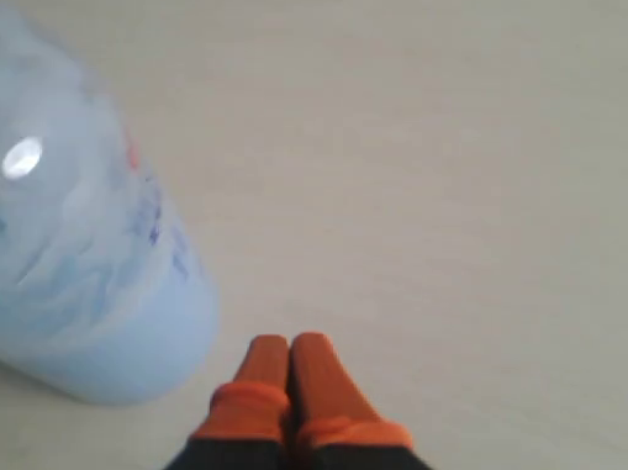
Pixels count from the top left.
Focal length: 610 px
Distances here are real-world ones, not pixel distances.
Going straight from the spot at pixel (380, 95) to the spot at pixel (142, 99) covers 15 cm.
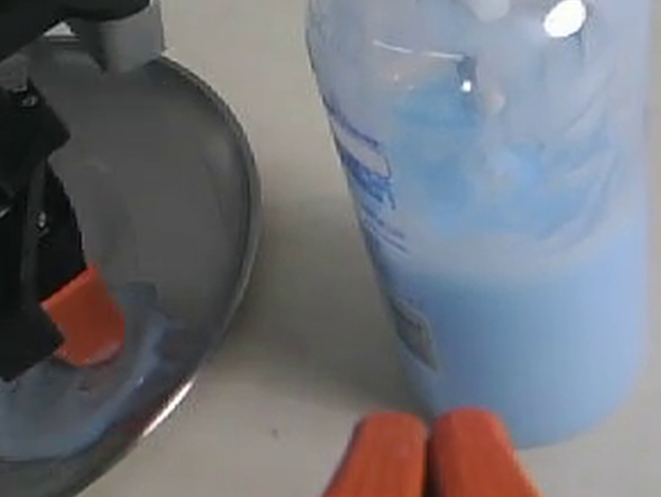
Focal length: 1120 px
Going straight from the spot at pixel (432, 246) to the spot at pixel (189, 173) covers 21 cm.
